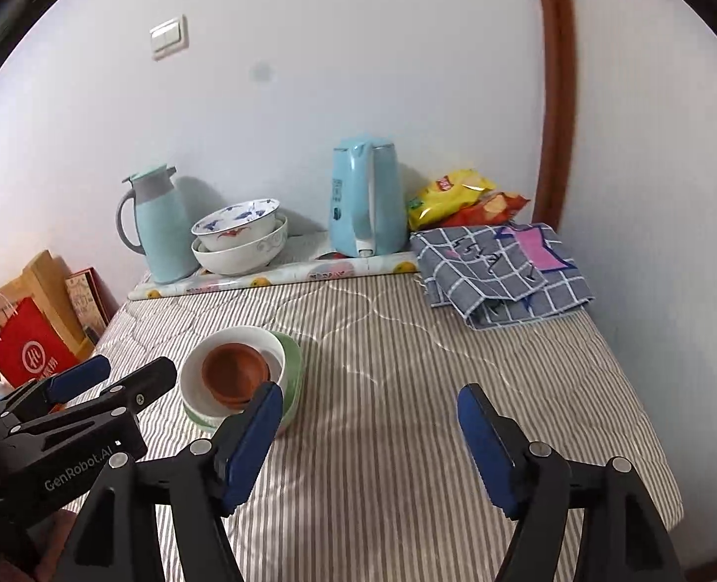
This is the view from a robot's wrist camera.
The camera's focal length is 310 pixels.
please estimate depth for the spot at <417, 423>
(in inches) Leave out the unit.
11.8

Does the spot at <456, 234> appear closer to the camera than the spot at <511, 446> in this picture?
No.

Depth check: which is nearer the camera, the spot at <497, 549> or the spot at <283, 326>?
spot at <497, 549>

For this image, is the spot at <557, 342> less than 20 inches away from the camera?
Yes.

In this picture, how far from the camera is the spot at <478, 544>? (in inches) Leave out the unit.
7.4

